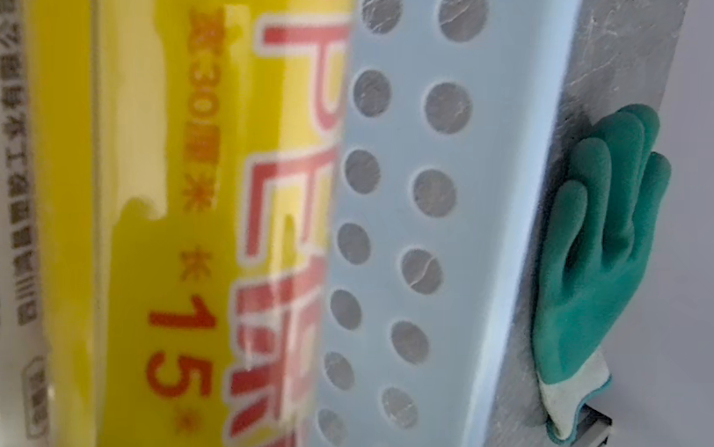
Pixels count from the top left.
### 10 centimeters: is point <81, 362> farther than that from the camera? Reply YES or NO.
NO

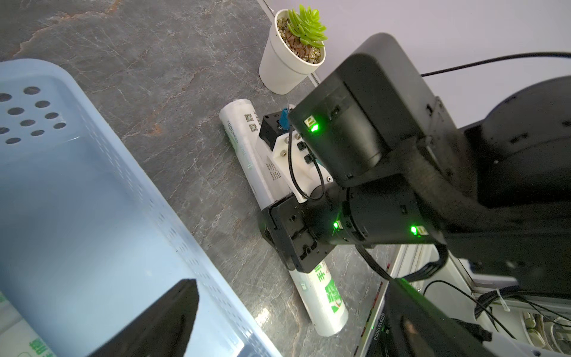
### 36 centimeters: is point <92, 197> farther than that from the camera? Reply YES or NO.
NO

